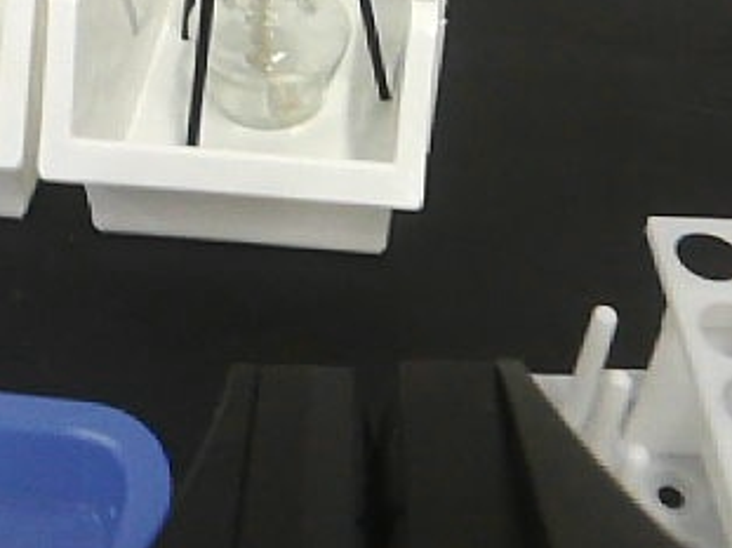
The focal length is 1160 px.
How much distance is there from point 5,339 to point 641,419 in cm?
25.0

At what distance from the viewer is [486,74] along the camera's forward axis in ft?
2.006

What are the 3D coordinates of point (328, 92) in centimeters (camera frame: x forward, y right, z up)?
(57.5, -1.9, 9.1)

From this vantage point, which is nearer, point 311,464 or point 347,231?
point 311,464

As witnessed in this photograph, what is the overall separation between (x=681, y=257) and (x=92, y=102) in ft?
0.818

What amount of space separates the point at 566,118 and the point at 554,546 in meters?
0.525

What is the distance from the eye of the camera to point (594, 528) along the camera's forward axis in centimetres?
8.6

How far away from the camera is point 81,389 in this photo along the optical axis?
0.459m

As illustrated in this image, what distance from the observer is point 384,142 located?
53.1 cm

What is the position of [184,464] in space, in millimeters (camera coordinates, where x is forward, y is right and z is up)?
(439, -67, -70)

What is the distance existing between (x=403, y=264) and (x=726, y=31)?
10.65 inches

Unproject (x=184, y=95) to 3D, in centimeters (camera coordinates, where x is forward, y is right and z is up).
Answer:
(56.1, -8.9, 8.7)

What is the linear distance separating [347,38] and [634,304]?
7.20 inches

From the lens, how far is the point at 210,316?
48.8cm

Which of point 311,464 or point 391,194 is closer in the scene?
point 311,464

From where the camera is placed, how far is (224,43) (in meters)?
0.504

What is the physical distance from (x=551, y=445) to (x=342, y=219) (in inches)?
15.72

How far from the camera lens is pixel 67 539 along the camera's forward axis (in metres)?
0.416

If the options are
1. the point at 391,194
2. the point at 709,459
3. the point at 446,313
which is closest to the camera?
the point at 709,459

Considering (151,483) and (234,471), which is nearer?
(234,471)

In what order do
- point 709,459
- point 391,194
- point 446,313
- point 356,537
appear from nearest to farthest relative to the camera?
point 356,537
point 709,459
point 391,194
point 446,313

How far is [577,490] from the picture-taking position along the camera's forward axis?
0.092 metres

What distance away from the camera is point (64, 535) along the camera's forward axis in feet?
1.368
